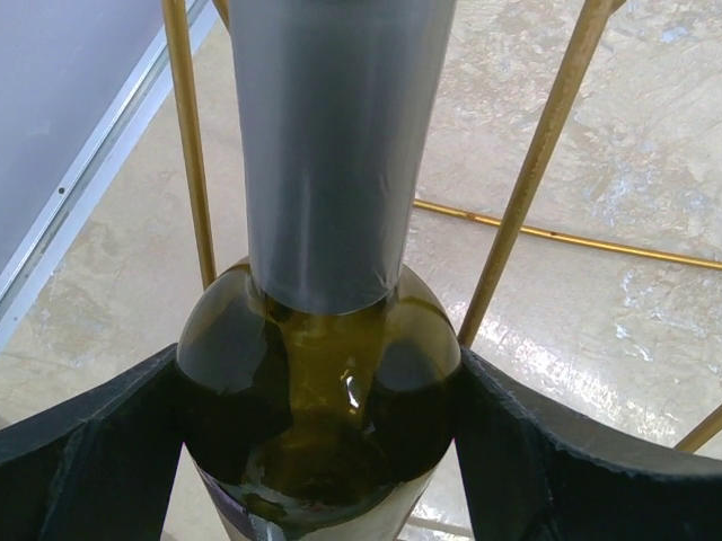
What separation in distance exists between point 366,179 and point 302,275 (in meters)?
0.024

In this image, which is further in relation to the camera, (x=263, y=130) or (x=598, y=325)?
(x=598, y=325)

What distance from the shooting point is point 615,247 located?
28.4 cm

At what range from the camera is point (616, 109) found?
0.291m

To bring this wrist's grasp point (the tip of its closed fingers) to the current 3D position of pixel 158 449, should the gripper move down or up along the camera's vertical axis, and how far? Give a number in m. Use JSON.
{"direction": "down", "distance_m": 0.018}

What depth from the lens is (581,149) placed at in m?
0.290

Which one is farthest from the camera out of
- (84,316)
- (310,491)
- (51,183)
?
(51,183)

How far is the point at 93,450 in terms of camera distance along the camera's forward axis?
0.280ft

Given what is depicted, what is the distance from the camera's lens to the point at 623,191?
0.942 feet

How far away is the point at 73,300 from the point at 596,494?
0.318 m

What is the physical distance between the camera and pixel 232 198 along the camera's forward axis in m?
0.298

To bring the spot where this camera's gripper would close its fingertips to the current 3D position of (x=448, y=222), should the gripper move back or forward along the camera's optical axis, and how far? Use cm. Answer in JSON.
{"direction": "forward", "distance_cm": 14.3}

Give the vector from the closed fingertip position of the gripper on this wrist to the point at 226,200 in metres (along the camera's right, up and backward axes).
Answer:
(-0.071, 0.069, -0.151)

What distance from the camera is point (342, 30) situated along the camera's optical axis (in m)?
0.064

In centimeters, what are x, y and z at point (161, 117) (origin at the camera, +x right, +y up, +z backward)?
(-12.8, 9.8, -30.6)

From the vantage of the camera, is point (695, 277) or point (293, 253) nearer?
point (293, 253)

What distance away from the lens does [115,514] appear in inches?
3.70

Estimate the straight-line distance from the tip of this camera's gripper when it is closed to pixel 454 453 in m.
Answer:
0.169

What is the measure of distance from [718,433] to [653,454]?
0.869 feet

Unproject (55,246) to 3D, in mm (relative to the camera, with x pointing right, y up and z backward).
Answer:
(-203, 16, -313)

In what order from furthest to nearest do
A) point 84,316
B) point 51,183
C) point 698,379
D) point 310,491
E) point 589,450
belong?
point 51,183 > point 84,316 > point 698,379 > point 310,491 > point 589,450

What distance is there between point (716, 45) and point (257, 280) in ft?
1.076

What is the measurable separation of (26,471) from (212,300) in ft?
0.167

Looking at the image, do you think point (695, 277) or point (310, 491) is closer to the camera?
point (310, 491)

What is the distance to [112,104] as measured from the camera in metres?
0.329

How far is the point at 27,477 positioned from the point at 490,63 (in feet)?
1.000

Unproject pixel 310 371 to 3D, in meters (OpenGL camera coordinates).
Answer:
(-0.010, -0.021, -0.099)
